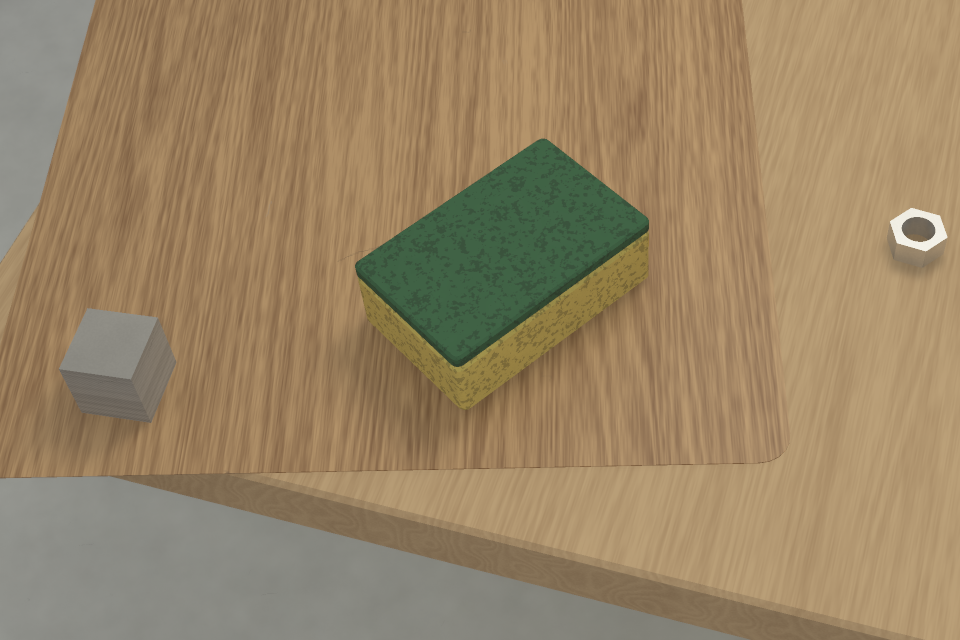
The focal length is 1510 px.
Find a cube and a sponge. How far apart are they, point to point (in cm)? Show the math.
Cube: pixel (118, 365), depth ≈ 54.8 cm
Sponge: pixel (504, 271), depth ≈ 55.2 cm
Gap across the image ≈ 14.4 cm
Depth gap = 55.2 - 54.8 = 0.4 cm
Total distance = √(gap across the image² + depth gap²) = √(14.4² + 0.4²) = 14.4 cm
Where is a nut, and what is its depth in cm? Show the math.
Pixel: (921, 227)
Edge pixels: (888, 229), (945, 245)
Size in pixels = √((945 - 888)² + (245 - 229)²) = 59 px
Real size ≈ 2.2 cm
Depth = focal length · real size / size in pixels = 1510 · 2.2 / 59 = 56.3 cm
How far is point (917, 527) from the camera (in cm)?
51.3
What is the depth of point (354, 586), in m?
1.29
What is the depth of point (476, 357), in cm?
53.8
